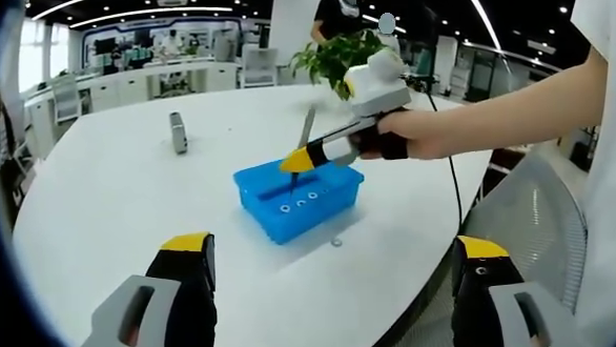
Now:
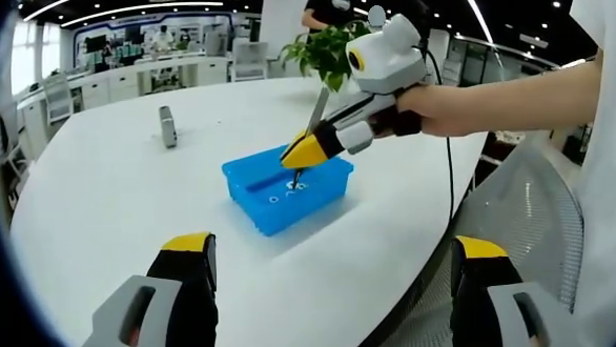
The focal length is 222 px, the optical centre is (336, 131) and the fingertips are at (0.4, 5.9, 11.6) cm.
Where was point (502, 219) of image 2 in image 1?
[509, 227]
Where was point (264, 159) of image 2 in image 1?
[274, 168]
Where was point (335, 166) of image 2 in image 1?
[345, 176]
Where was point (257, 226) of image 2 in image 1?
[268, 234]
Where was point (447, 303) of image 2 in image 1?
[452, 311]
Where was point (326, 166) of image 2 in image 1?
[334, 176]
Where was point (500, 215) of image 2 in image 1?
[507, 223]
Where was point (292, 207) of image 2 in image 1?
[303, 216]
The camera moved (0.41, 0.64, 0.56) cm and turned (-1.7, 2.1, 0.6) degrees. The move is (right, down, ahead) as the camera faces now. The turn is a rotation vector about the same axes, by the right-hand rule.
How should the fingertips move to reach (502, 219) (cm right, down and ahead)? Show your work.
In image 1: (509, 227)
Lens distortion: too large to triangulate
Depth ≈ 22.1 cm
Right of the camera ≈ 22.5 cm
Down from the camera ≈ 11.9 cm
From the fingertips = (right, down, depth) − fingertips = (22.5, 11.9, 22.1) − (0.4, 5.9, 11.6) = (22.1, 6.0, 10.5) cm
Would the fingertips close on that exact spot? no
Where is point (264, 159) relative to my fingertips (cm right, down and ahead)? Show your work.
In image 1: (274, 168)
Lens distortion: small
Corrected for the turn = (274, 168) rotated by (1.7, -2.1, -0.6) degrees = (266, 162)
Shift in y = 162 − 159 = 3 px, too small to triangulate
Depth ≈ 34.0 cm
Right of the camera ≈ -11.6 cm
Down from the camera ≈ 4.4 cm
From the fingertips = (right, down, depth) − fingertips = (-11.6, 4.4, 34.0) − (0.4, 5.9, 11.6) = (-12.0, -1.5, 22.4) cm
Would the fingertips close on that exact spot? no
